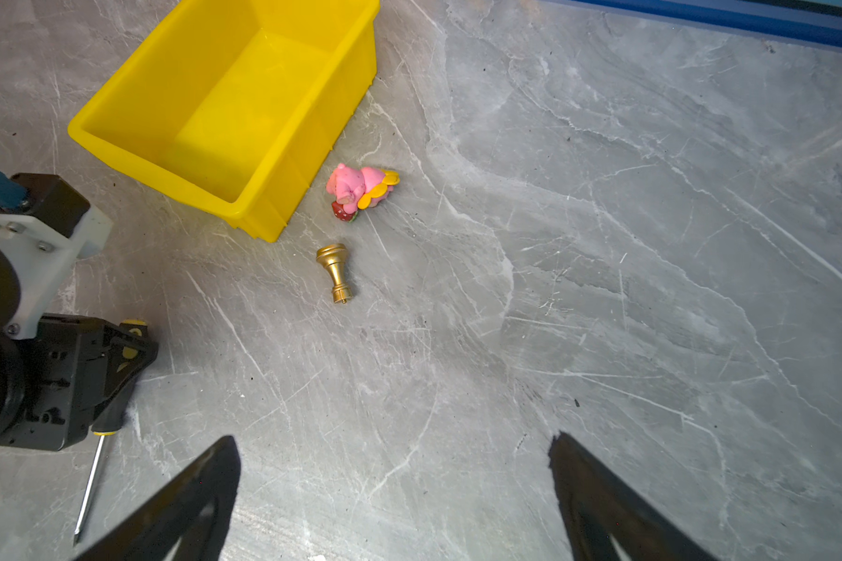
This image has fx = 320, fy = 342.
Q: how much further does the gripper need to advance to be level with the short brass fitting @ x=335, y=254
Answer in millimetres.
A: 188 millimetres
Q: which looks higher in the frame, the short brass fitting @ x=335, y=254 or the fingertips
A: the short brass fitting @ x=335, y=254
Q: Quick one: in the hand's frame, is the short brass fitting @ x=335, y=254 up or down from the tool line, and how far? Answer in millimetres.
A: down: 22 millimetres
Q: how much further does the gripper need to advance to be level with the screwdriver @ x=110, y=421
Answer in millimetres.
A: 116 millimetres
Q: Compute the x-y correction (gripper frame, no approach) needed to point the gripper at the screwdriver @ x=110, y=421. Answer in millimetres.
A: left: 227 millimetres, down: 129 millimetres
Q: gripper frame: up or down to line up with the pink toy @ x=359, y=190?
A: up
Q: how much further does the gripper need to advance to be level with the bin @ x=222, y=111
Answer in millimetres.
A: 326 millimetres
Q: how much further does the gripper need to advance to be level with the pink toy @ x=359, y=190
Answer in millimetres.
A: 216 millimetres
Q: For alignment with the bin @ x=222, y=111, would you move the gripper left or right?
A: left
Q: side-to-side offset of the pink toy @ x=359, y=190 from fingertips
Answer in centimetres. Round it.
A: left: 3 centimetres
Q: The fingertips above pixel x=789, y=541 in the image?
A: yes
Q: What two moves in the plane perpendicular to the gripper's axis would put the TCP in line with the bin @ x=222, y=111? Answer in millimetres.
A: left: 186 millimetres, up: 78 millimetres
